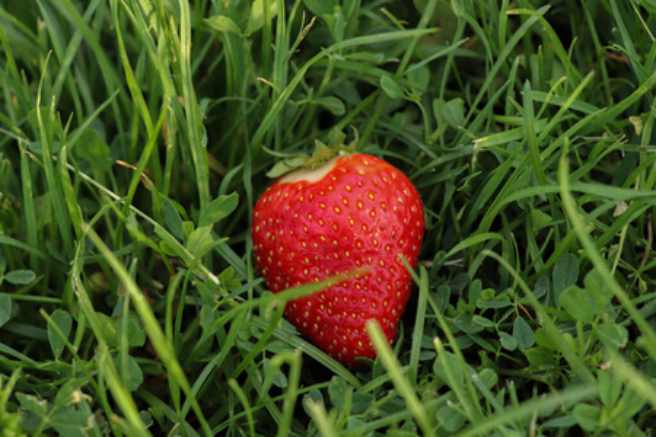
The z-distance from the camera to the red strawberry at <341, 243> is 7.9 inches.
The strawberry calyx lies at roughly 8.3 inches from the camera.
The distance from the camera to the spot at <252, 163> comes out to 8.9 inches.
Measured point to point, the spot at <12, 85> and the red strawberry at <341, 243> are 3.3 inches apart.
For the spot at <8, 8> versus the spot at <387, 200>, closer to the camera is the spot at <387, 200>.
